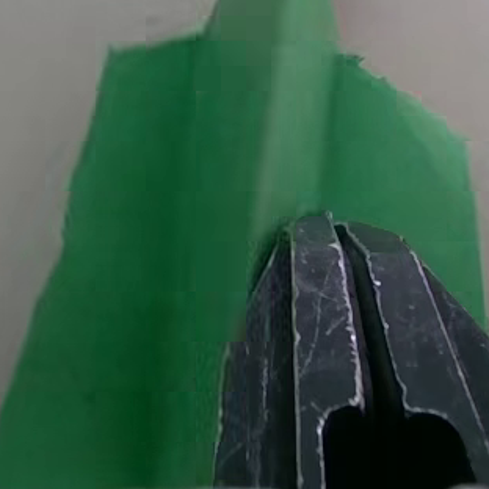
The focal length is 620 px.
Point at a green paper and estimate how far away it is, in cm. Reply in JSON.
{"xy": [85, 417], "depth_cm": 10.4}
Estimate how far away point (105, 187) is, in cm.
12.7
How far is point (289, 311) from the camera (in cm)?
6.7
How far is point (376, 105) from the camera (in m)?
0.136
